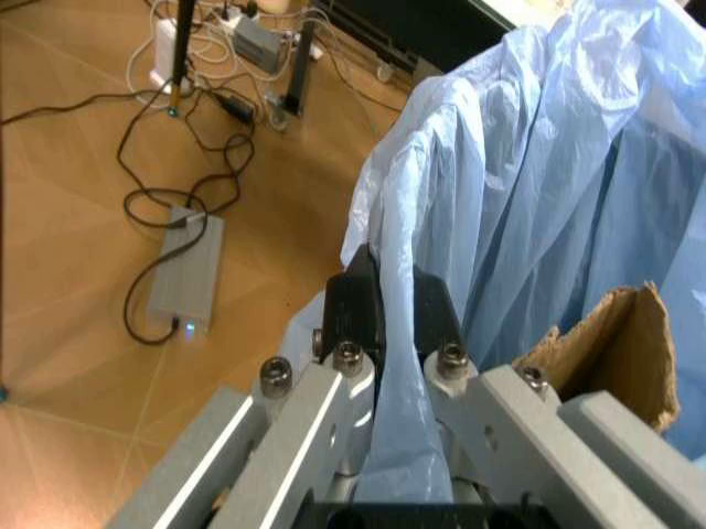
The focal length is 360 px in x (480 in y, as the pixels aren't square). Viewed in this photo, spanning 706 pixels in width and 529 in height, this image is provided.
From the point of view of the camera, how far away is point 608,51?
0.148 metres

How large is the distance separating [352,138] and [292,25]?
1.972 ft

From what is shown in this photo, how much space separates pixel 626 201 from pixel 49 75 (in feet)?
4.472

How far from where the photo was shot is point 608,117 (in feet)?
0.487

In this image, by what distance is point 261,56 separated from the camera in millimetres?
1467

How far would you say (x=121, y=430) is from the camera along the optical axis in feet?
2.239

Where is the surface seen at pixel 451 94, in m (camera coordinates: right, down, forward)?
(0.038, -0.050, 0.136)

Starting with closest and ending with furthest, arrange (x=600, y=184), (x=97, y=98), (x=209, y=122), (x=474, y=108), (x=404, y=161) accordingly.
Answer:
(x=404, y=161) → (x=474, y=108) → (x=600, y=184) → (x=97, y=98) → (x=209, y=122)

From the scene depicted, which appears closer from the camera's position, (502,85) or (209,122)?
(502,85)

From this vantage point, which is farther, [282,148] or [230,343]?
[282,148]

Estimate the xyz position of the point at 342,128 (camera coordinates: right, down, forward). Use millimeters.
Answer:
(-48, -458, 1561)

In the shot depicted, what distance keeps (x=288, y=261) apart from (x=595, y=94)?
0.967 metres

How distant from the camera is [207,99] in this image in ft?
4.118

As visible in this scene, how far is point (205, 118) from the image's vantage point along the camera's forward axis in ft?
3.963

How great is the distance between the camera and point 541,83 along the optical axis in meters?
0.151

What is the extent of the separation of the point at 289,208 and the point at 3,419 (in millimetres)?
770

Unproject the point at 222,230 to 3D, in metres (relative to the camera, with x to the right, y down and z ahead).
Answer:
(-0.356, -0.075, 0.964)

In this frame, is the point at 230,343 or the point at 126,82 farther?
the point at 126,82

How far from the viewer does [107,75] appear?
43.33 inches

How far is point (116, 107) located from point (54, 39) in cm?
26.1

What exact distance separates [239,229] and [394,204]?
3.272 ft

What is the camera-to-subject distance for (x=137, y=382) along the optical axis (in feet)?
2.408

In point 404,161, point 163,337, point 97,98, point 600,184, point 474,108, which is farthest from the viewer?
point 97,98
